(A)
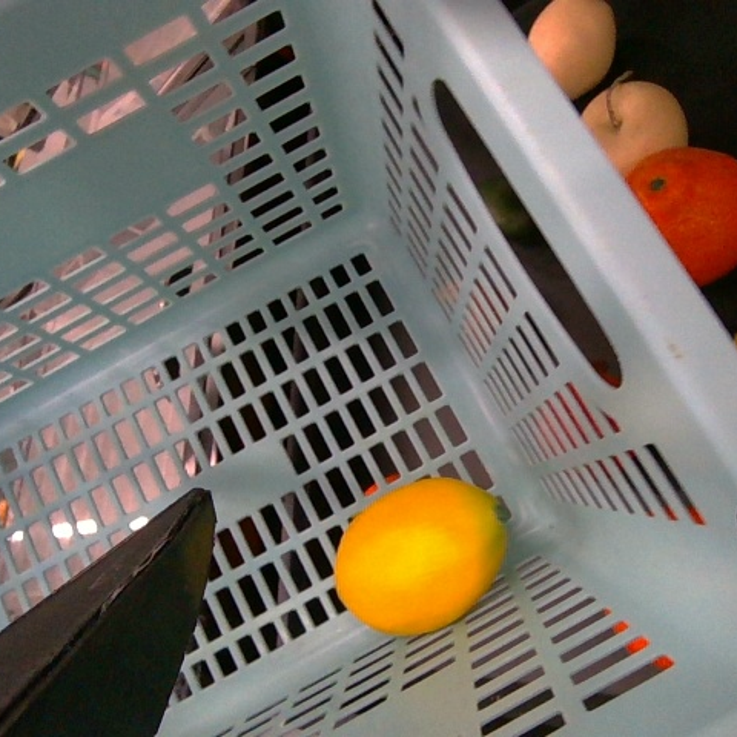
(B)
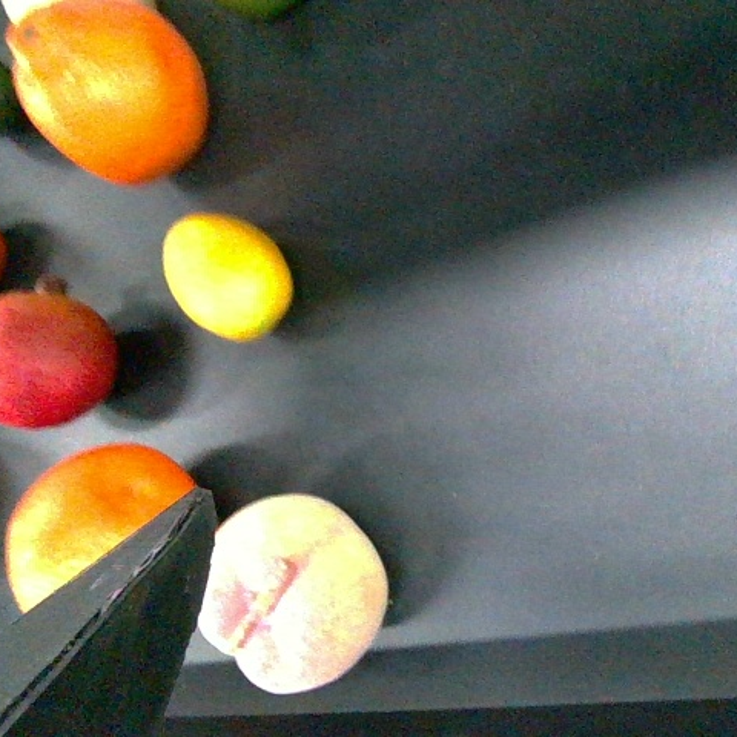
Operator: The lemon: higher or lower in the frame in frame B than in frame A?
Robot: higher
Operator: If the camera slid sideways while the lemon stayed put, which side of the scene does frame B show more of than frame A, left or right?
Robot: right
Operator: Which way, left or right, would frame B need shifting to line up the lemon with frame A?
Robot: right
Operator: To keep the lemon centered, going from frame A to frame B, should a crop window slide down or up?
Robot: up
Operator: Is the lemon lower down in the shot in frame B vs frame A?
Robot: no
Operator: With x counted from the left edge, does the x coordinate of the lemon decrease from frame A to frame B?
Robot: yes
